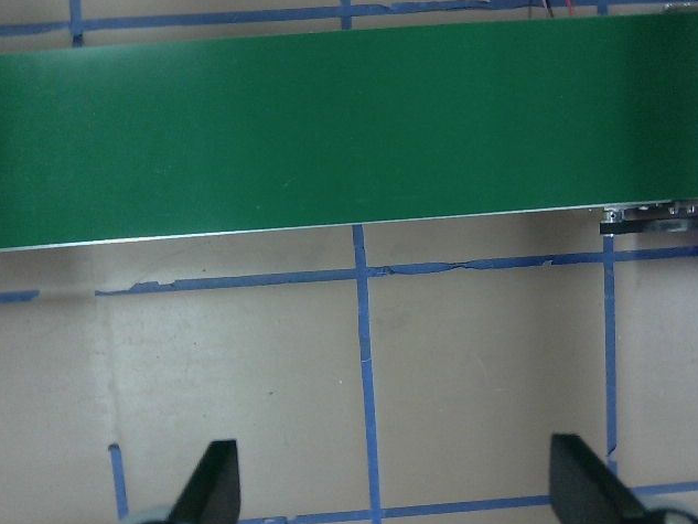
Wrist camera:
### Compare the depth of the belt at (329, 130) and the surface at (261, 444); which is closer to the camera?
the belt at (329, 130)

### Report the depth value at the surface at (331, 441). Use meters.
0.504 m

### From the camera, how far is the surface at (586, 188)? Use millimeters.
409 mm

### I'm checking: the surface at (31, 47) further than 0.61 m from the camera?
no

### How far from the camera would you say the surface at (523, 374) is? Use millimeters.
501 mm

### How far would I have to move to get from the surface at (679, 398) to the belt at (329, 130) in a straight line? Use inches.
17.1 in

